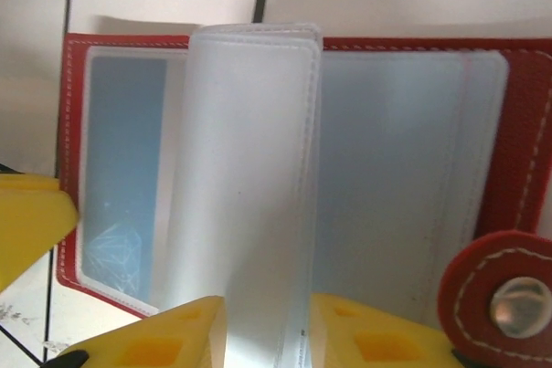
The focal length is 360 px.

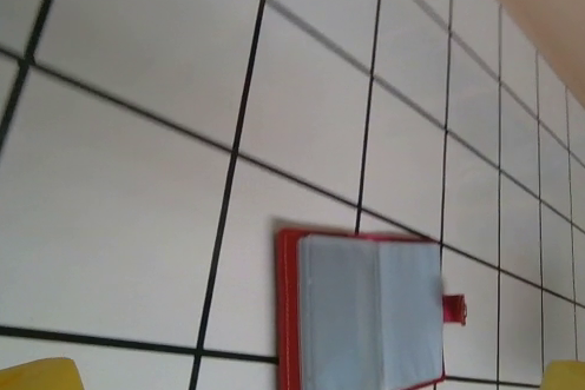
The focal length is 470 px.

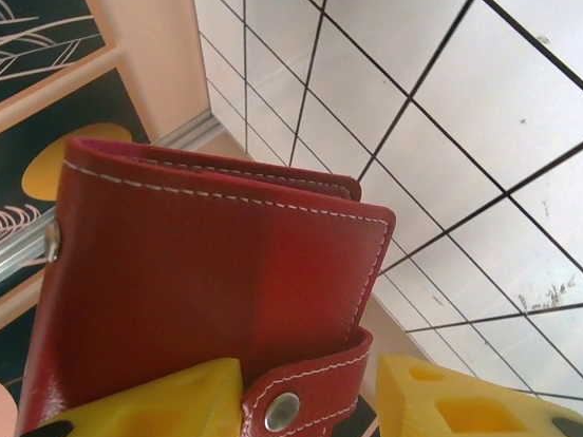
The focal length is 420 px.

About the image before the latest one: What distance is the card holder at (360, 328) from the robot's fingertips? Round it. 19 centimeters
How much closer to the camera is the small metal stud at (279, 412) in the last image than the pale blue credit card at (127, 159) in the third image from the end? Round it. 4 centimeters
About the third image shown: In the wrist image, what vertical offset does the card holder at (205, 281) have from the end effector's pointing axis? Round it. up by 3 centimeters
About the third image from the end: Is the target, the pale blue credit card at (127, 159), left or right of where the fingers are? left
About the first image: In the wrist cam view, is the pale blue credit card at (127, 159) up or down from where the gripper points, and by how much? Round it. up by 2 centimeters
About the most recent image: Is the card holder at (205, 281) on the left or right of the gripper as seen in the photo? left
